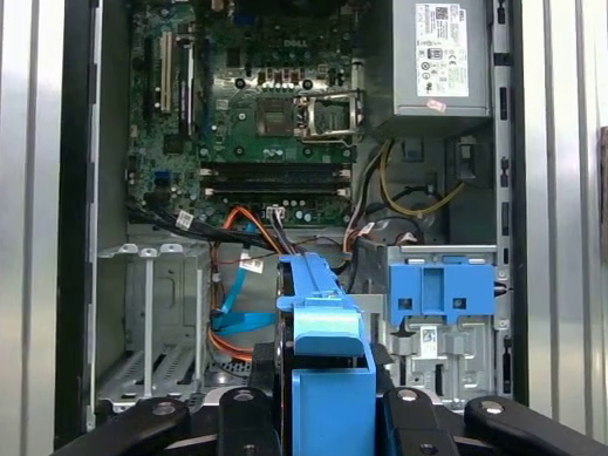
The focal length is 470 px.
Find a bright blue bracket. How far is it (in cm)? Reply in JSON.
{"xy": [451, 290], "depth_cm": 35.7}
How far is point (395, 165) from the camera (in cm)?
52.2
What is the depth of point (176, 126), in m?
0.506
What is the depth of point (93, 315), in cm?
34.8
